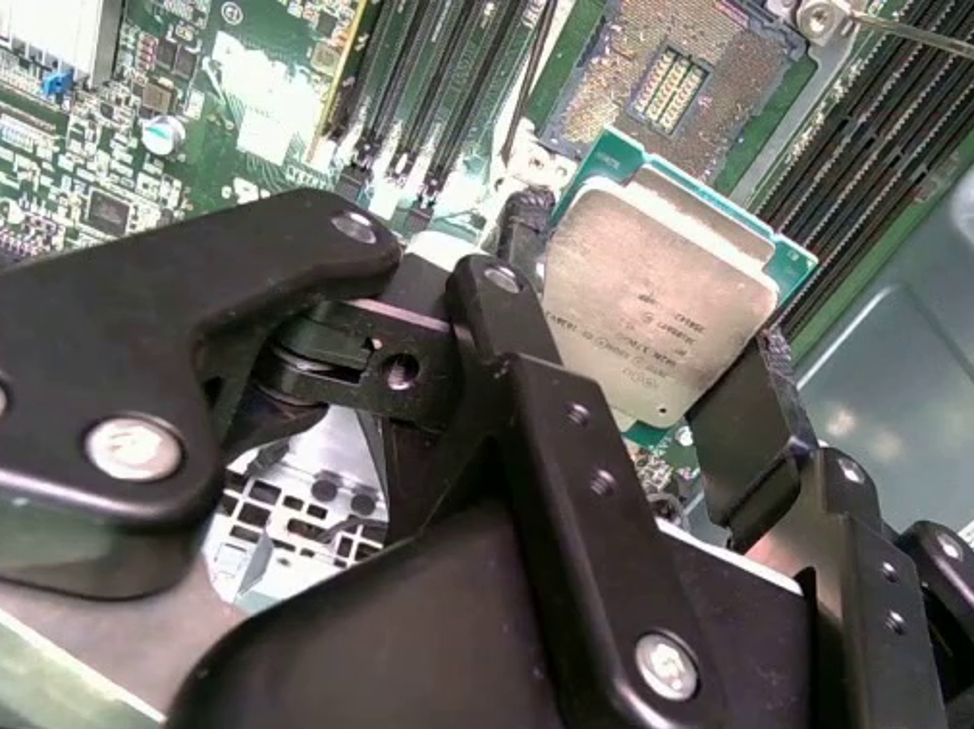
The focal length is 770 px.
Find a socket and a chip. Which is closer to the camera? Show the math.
Socket: at (672, 87), depth ≈ 20.9 cm
Chip: at (656, 288), depth ≈ 14.2 cm
Comparison: 14.2 < 20.9
Closer to the camera: chip
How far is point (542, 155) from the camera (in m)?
0.217
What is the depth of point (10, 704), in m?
0.063
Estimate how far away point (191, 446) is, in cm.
6.5
